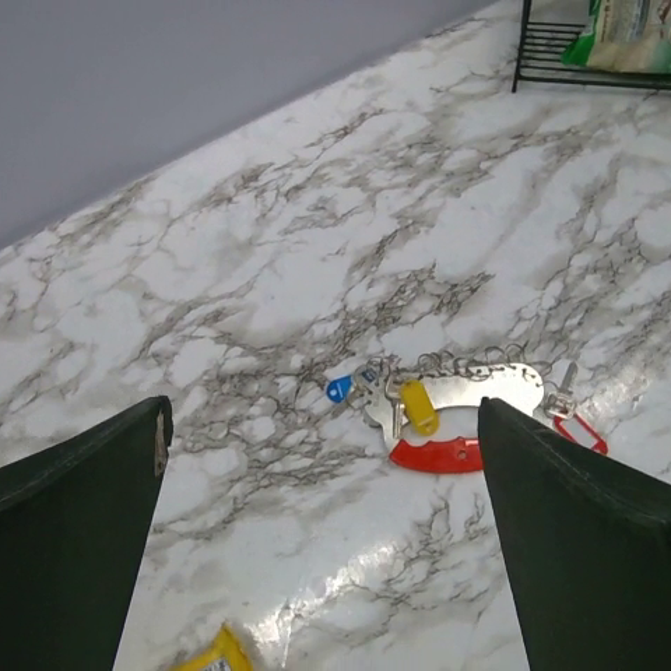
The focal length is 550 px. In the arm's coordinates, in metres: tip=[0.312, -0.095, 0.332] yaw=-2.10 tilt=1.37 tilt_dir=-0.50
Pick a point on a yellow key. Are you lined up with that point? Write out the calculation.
Yellow key: pixel (421, 413)
Where the gripper would land if lowered straight down: (387, 556)
Error right in the picture: about 0.033 m
Error up in the picture: about 0.111 m
Picture right, in the arm's axes = (cos(yaw), sin(yaw)) = (cos(-2.10), sin(-2.10)) = (-0.505, -0.863)
Picture up, in the arm's axes = (-sin(yaw), cos(yaw)) = (0.863, -0.505)
Move = error right * picture right + error up * picture up = 0.033 * (-0.505, -0.863) + 0.111 * (0.863, -0.505) = (0.079, -0.085) m
Target = tip + move = (0.312, -0.095) + (0.079, -0.085) = (0.391, -0.180) m
Distance to move = sqrt(0.079^2 + (-0.085)^2) = 0.116 m
Lined up (within 0.02 m)? 0.116 >= 0.02, so no
